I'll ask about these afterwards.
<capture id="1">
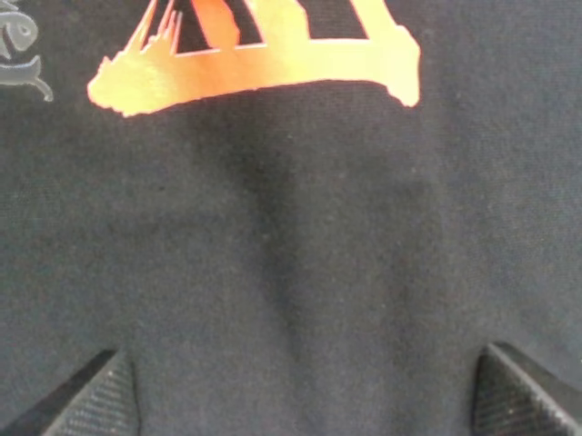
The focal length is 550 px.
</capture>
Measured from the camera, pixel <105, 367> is 10.3 cm away.
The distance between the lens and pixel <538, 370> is 10.2 cm.
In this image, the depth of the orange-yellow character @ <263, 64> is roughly 12.7 cm.
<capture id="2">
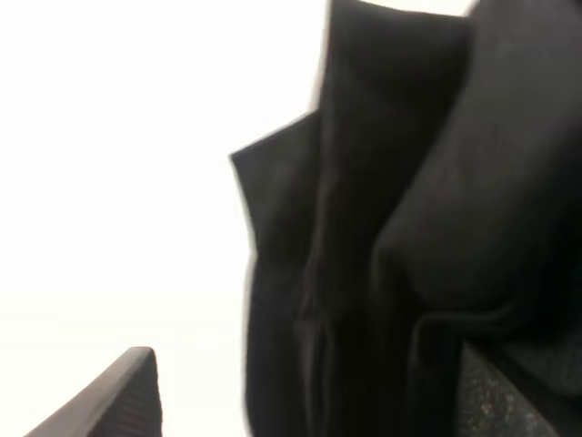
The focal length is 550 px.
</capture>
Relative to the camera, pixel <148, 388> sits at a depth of 11.0 cm.
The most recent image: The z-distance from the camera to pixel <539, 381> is 9.9 cm.
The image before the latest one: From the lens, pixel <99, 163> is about 12.9 cm away.
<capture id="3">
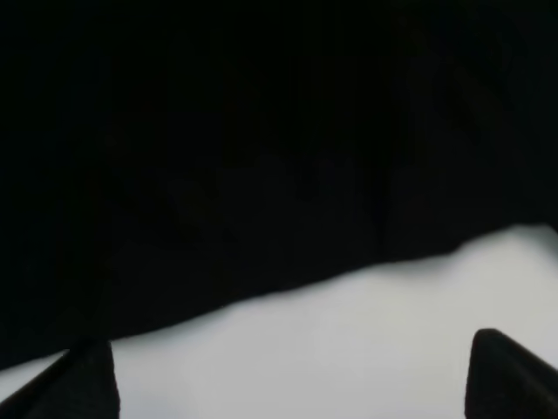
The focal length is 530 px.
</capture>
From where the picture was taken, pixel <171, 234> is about 17.2 cm away.
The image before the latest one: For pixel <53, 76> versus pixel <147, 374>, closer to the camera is pixel <147, 374>.
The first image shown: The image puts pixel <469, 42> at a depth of 12.9 cm.
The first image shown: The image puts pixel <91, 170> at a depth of 12.9 cm.
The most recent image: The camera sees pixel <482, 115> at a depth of 17.9 cm.
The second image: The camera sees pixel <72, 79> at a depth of 30.5 cm.
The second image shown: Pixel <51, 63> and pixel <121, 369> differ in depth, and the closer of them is pixel <121, 369>.
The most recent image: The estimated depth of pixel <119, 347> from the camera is 18.4 cm.
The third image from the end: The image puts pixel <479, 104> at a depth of 13.4 cm.
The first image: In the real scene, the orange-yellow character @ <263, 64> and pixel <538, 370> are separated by 8.5 cm, point to point.
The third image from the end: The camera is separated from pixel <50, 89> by 12.4 cm.
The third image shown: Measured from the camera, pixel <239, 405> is 19.8 cm away.
